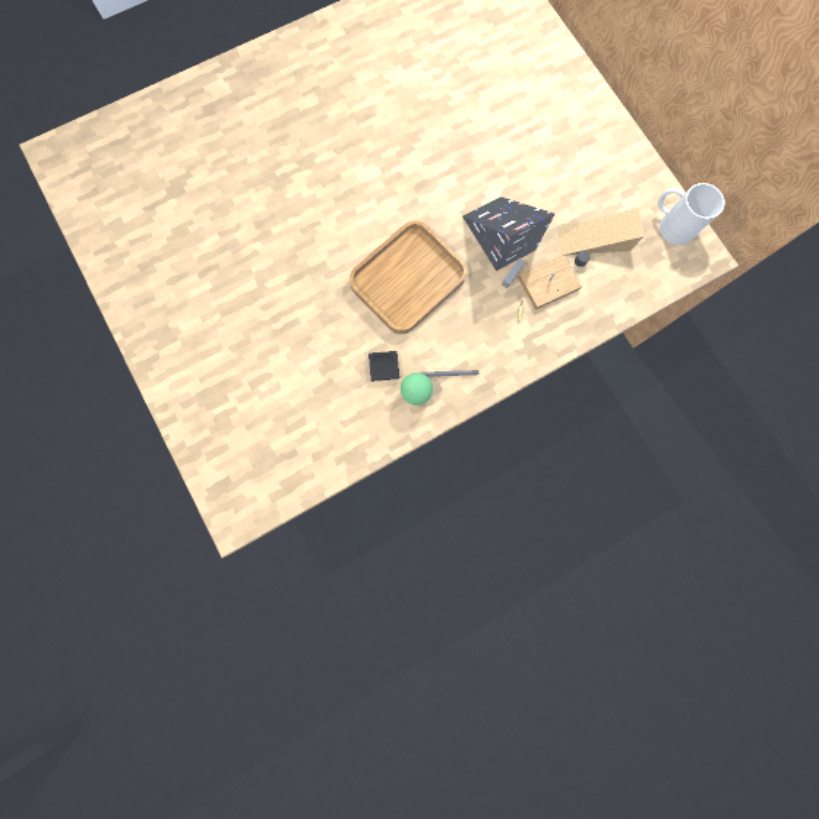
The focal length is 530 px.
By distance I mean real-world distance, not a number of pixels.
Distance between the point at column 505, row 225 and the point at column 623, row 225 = 11 inches
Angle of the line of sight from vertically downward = 11°
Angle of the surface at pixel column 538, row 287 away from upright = 89°
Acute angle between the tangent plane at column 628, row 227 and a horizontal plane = 22°
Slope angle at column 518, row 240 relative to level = 89°
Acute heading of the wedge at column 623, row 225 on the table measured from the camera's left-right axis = 4°
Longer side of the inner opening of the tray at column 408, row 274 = 8 inches
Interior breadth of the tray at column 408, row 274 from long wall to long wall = 6 inches
